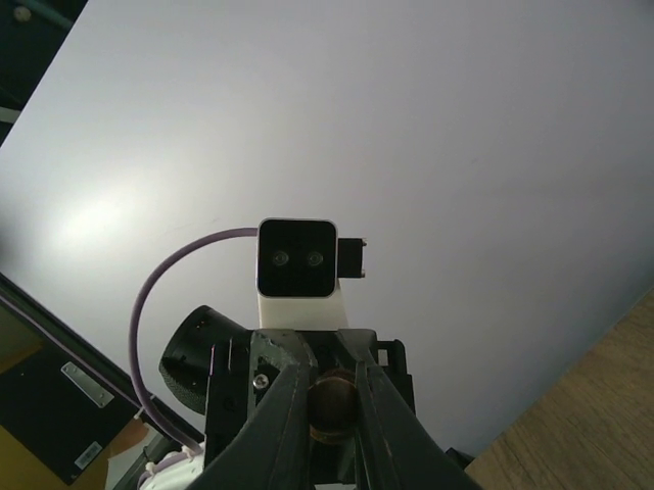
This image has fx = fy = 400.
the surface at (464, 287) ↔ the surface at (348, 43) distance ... 423 millimetres.
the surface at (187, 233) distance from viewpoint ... 670 millimetres.
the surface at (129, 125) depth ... 652 millimetres.
